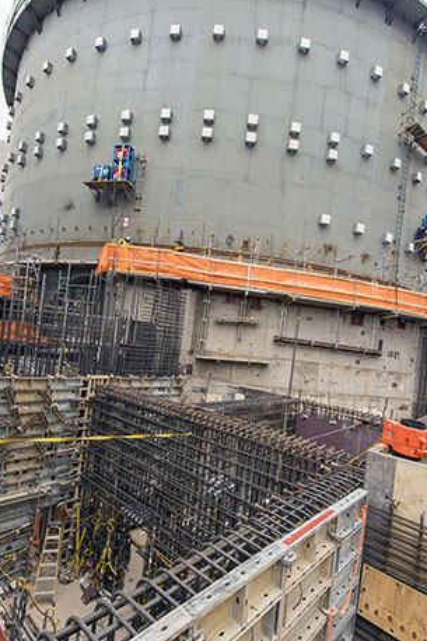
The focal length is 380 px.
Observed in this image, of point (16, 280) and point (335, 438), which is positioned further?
point (16, 280)

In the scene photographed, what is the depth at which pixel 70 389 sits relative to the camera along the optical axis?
29.0ft

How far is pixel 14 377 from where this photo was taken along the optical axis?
299 inches

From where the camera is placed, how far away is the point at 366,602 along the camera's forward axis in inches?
179

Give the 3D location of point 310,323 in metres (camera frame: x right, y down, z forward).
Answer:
(4.39, 0.20, 17.62)

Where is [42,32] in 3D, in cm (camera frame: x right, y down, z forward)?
(-1027, -1719, 2378)

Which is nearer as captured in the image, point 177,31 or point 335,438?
point 335,438

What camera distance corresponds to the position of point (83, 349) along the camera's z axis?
1047 centimetres

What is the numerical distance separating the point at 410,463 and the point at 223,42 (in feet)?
67.5

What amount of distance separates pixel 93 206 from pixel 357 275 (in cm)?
1373

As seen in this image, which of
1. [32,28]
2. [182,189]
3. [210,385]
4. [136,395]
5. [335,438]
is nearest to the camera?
[136,395]

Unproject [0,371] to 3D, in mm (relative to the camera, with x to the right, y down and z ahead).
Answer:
(-4974, 1204, 8761)

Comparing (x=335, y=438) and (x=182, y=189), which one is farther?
(x=182, y=189)

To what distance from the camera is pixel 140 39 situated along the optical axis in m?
19.5

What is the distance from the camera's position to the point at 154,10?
19573mm

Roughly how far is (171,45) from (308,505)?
2162 centimetres

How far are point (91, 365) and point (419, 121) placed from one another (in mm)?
22551

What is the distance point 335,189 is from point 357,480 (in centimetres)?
1716

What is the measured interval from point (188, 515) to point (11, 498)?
12.9ft

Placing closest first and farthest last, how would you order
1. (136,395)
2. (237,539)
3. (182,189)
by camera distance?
(237,539), (136,395), (182,189)

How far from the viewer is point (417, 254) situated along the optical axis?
22507 millimetres

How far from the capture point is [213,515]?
19.6 feet

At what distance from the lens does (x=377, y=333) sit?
61.7 ft
